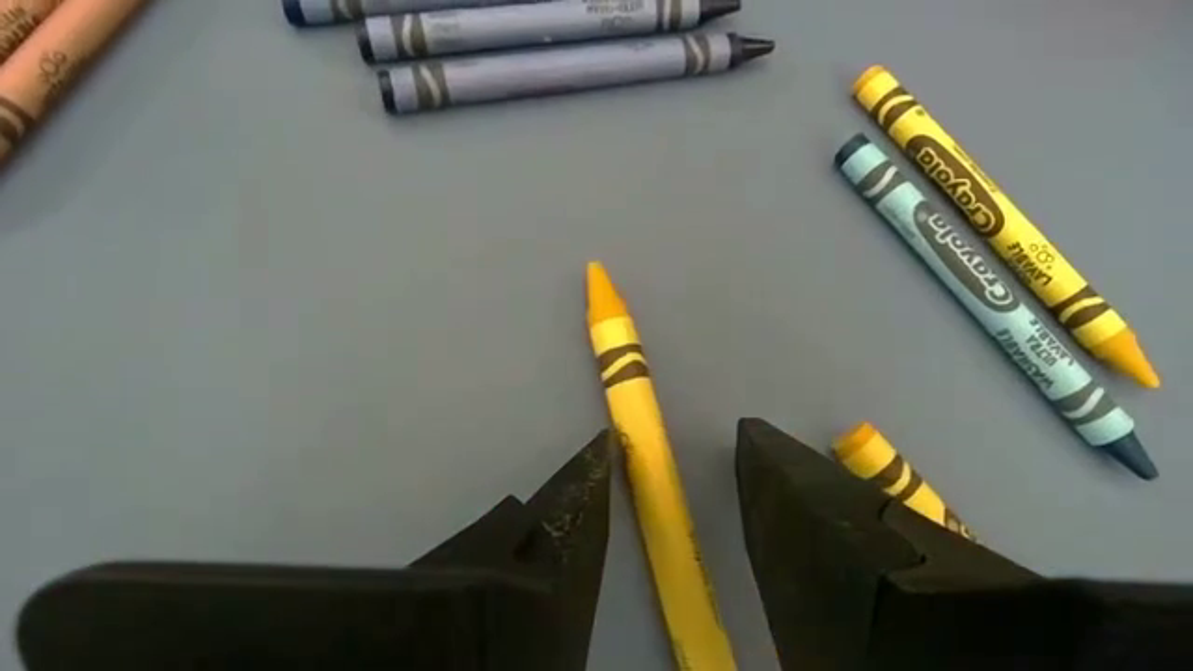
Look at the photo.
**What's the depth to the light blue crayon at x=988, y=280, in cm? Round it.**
Looks like 12cm.

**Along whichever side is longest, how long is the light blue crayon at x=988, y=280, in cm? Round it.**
9cm.

